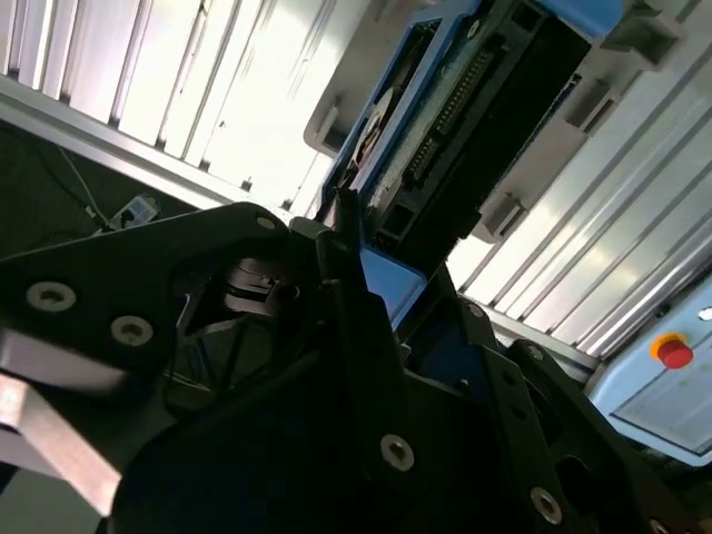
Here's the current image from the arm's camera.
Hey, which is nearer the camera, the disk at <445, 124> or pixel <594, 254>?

The disk at <445, 124>

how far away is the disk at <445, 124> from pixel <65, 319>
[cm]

8.9 centimeters

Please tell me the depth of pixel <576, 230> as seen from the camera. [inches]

16.7 inches

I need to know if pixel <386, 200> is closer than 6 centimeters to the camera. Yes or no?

No

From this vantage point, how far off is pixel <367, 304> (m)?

0.093 meters

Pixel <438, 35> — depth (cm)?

13.1 centimeters

